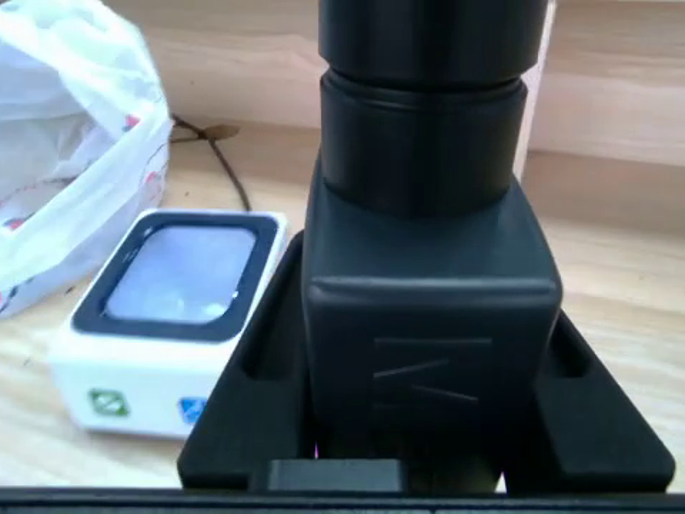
- Estimate the distance that separates the shopping bag at (9,157) and the spot at pixel (386,409). Answer in a sentence.
- The 3D distance between the shopping bag at (9,157) and the spot at pixel (386,409) comes to 58.4 centimeters.
- Give me the direct distance from the spot at pixel (223,461) to the spot at pixel (224,474). Answer in a sentence.
- The Euclidean distance from the spot at pixel (223,461) to the spot at pixel (224,474) measures 0.2 centimeters.
- I want to know how far the spot at pixel (104,92) is from the camera. Answer in a sentence.
- The estimated depth of the spot at pixel (104,92) from the camera is 36.2 centimeters.
- Check whether the distance from the camera to the spot at pixel (223,461) exceeds 3 centimeters. (yes/no)
- Yes.
- Depth of the shopping bag at (9,157) from the viewer? Answer in a sentence.
- The shopping bag at (9,157) appears at a camera distance of 51.2 centimeters.
- In the actual world, the spot at pixel (307,410) is how far from the spot at pixel (672,36)? Reply in plain English.
- Straight-line distance, the spot at pixel (307,410) to the spot at pixel (672,36): 47.1 centimeters.
